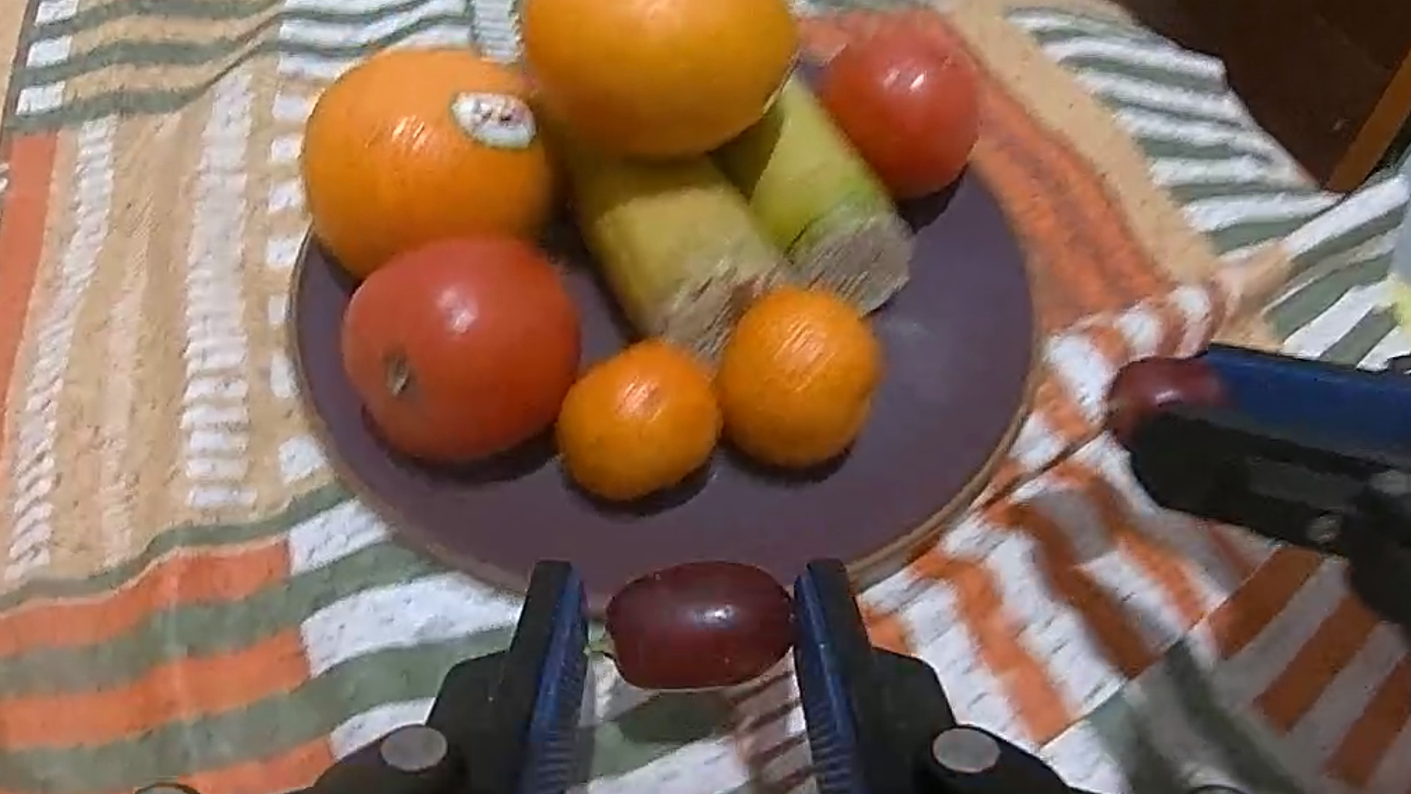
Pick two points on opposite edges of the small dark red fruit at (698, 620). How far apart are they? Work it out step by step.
Actual size ~ 1.9 cm
Edges: (693, 563), (705, 691)
Apparent size = sqrt((705 - 693)**2 + (691 - 563)**2) = 129 px
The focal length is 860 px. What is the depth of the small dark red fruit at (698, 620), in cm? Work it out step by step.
Distance from the camera = focal length * actual size / apparent size = 860 * 1.9 / 129 = 12.7 cm
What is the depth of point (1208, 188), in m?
0.290
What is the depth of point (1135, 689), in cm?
16.0
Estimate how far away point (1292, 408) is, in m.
0.134
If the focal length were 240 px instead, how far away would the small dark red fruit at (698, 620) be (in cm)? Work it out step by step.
Distance from the camera = focal length * actual size / apparent size = 240 * 1.9 / 129 = 3.5 cm
